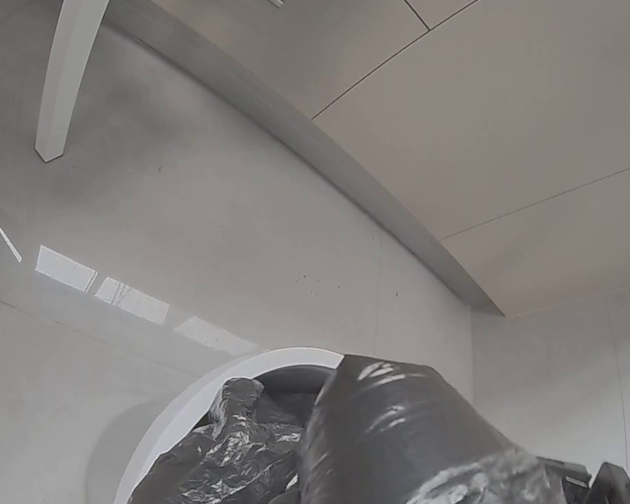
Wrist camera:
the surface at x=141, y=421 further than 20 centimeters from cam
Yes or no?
Yes.
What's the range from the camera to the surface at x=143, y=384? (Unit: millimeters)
346 millimeters.
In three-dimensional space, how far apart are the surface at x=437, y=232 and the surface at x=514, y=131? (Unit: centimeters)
27.0 centimeters.
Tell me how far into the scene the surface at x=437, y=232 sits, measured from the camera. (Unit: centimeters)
72.3 centimeters.
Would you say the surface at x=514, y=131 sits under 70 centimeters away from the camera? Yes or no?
Yes.
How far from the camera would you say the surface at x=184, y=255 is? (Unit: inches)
17.6 inches.
